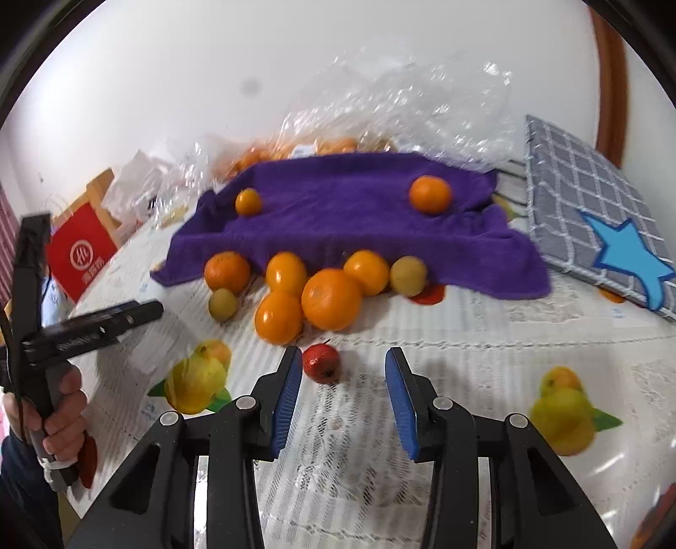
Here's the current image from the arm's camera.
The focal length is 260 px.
**Question:** Someone wants to drag the grey checked cushion at (557,197) to the purple towel at (327,208). Do they drag it right or left in the picture?
**Answer:** Left.

**Question:** Is the orange at (332,296) slimmer than 17 mm? Write 1 for yes and 0 for no.
**Answer:** 0

**Question:** In the image, to move the grey checked cushion at (557,197) to the orange at (332,296), is the direction down or up?
**Answer:** Down.

**Question:** To reach the grey checked cushion at (557,197), does the orange at (332,296) need to go left or right, judging by the image?
**Answer:** Right.

**Question:** Depth relative to the camera, the orange at (332,296) vs the purple towel at (327,208): closer or farther?
**Answer:** Closer.

**Question:** Which direction in the image, down or up, should the orange at (332,296) be moved toward the purple towel at (327,208)?
**Answer:** Up.

